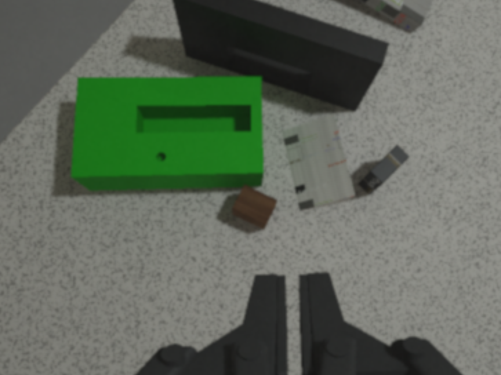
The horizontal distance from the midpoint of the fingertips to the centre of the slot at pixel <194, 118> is 164 millimeters.
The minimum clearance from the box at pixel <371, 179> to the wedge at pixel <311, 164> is 11 millimeters.
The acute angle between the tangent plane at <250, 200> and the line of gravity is 90 deg.
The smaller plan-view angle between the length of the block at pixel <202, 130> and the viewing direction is 86 deg.
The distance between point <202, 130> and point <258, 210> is 93 millimeters.
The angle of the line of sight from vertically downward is 12 deg.
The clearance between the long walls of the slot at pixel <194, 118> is 25 millimeters.
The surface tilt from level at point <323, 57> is 90 deg.
